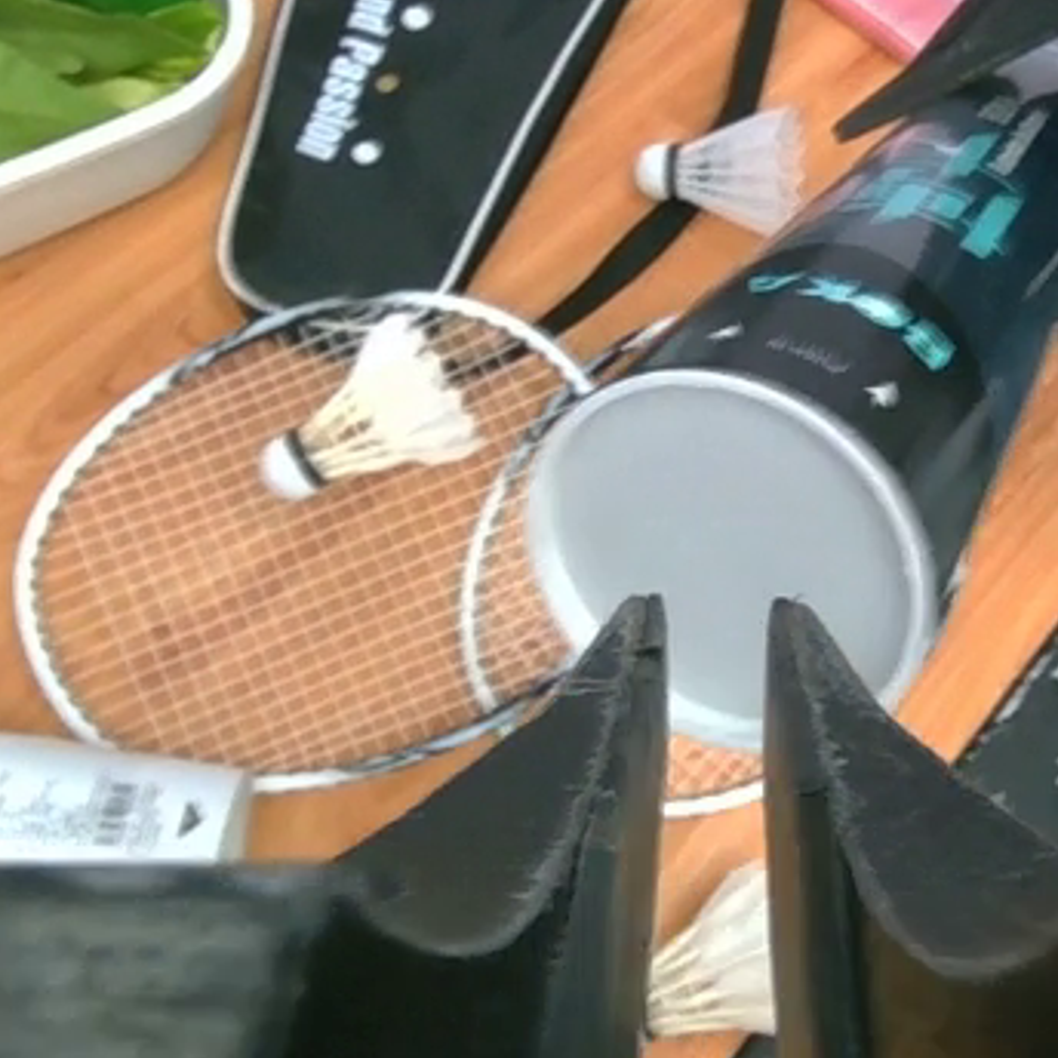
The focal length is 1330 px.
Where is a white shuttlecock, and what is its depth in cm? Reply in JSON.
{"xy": [398, 419], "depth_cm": 51.6}
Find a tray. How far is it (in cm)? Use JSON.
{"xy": [133, 146], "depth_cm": 53.5}
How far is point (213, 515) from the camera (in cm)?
54.8
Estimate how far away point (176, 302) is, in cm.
58.1
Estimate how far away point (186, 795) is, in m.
0.45
